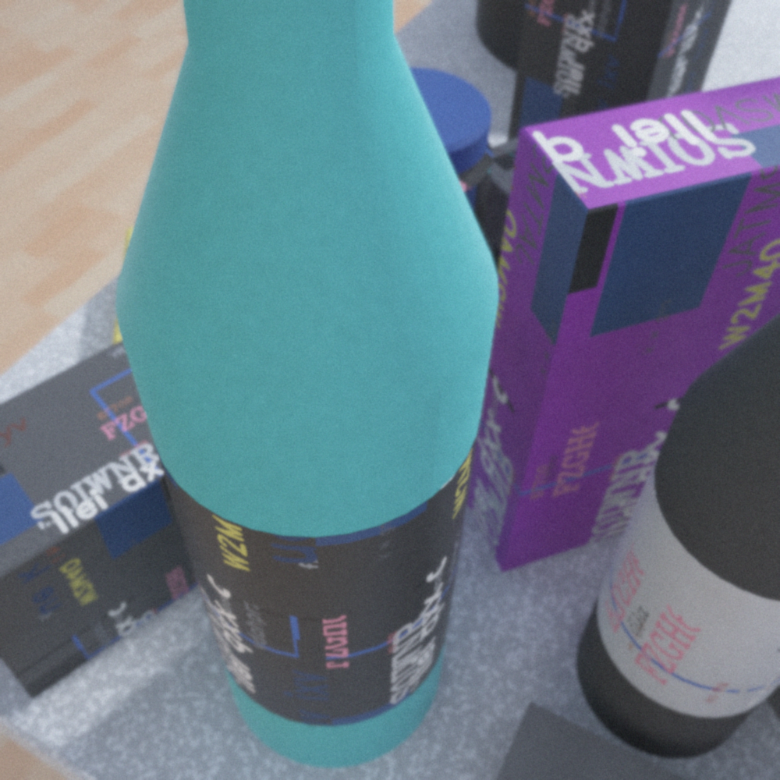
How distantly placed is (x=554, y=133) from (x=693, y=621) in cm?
13.2

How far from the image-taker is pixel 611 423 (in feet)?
0.941

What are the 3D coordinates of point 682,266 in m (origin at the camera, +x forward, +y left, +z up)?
(0.237, -0.078, 0.033)

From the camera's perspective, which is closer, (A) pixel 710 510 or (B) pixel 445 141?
(A) pixel 710 510

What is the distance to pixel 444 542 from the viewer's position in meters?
0.212

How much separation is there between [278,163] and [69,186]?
162.3 cm

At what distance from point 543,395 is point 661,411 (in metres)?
0.055

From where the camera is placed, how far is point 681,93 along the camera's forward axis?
438mm

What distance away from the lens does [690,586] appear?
0.741ft

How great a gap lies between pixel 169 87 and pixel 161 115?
9.9cm

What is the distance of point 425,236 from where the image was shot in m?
0.148

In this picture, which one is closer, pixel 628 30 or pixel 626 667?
pixel 626 667

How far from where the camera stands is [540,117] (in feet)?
1.466

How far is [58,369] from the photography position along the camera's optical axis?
407mm

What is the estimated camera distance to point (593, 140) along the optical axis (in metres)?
0.227

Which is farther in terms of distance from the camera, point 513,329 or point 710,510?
point 513,329

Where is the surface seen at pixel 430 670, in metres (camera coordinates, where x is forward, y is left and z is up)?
(0.275, -0.013, -0.087)

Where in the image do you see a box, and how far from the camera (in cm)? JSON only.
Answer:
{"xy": [618, 303], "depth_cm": 24.0}
